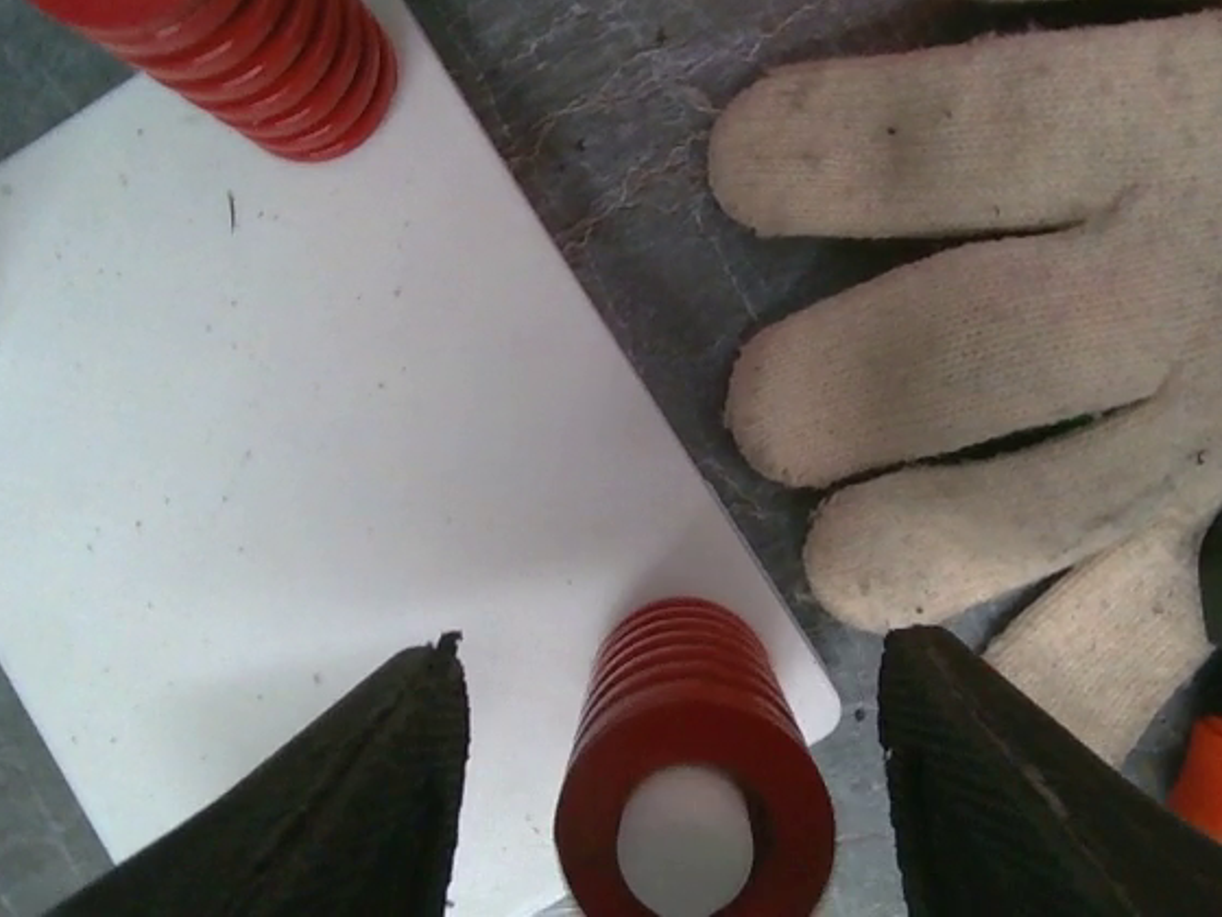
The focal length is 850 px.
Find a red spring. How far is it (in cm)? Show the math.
Position in the image: (686, 693)
Edge pixels: (572, 757), (810, 757)
Apparent size = 810 - 572 = 238 px
True size ≈ 2.4 cm
Depth = focal length × true size / apparent size = 850 × 2.4 / 238 = 8.6 cm
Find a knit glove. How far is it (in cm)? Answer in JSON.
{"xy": [1161, 158], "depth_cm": 12.4}
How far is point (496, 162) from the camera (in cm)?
14.4
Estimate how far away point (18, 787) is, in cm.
15.8
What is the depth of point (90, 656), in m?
0.144
